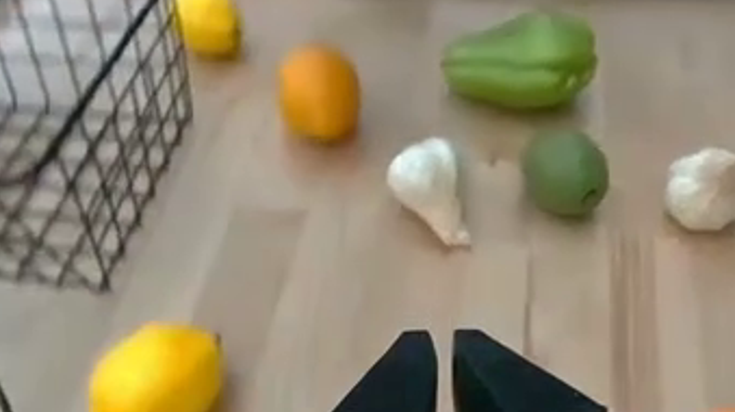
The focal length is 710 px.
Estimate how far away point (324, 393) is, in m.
0.371
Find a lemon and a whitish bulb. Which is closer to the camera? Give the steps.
Lemon: pixel (157, 376), depth ≈ 32.9 cm
Whitish bulb: pixel (421, 174), depth ≈ 42.1 cm
Depths: 32.9 < 42.1
Closer to the camera: lemon
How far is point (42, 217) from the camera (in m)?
0.461
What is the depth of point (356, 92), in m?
0.483
